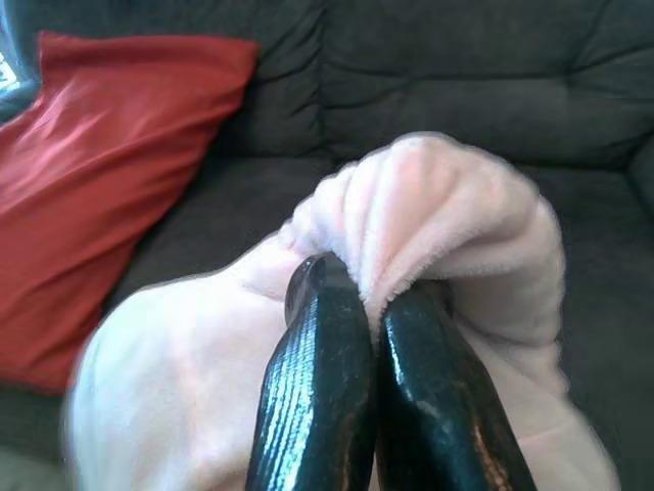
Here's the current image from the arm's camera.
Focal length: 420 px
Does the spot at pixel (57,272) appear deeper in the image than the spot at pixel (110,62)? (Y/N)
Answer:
N
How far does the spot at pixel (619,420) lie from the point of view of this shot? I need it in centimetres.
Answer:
33.5
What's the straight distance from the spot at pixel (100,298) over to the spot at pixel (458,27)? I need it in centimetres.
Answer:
60.1
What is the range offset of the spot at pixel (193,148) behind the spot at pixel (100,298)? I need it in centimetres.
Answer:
15.6
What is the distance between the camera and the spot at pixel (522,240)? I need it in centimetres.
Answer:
9.0
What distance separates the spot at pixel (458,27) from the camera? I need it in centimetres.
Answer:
59.3
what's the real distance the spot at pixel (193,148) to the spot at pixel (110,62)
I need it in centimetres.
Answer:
27.1
